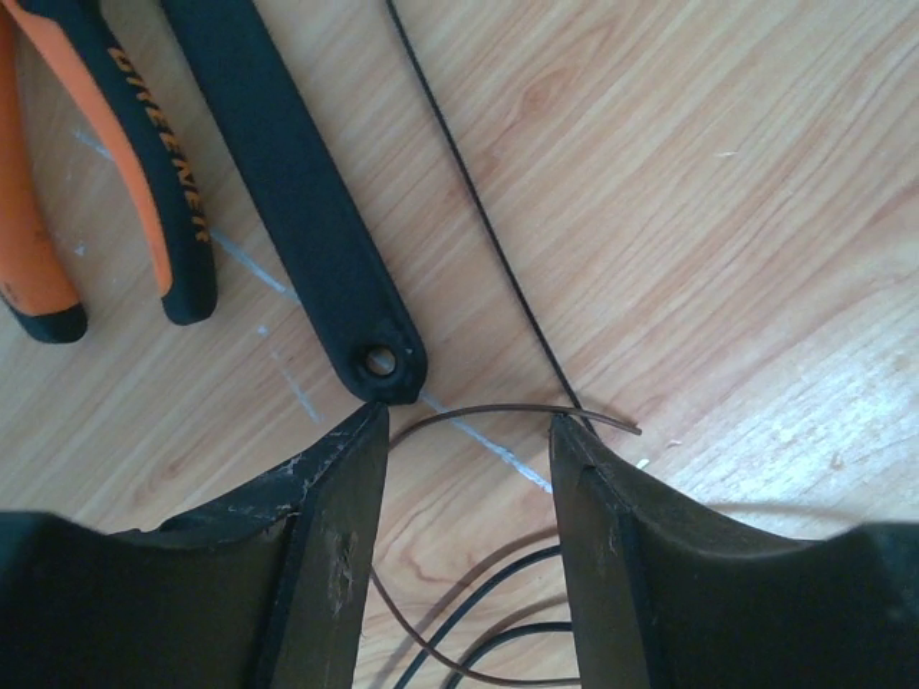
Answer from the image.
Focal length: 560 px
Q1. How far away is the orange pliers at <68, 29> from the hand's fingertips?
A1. 12.5 centimeters.

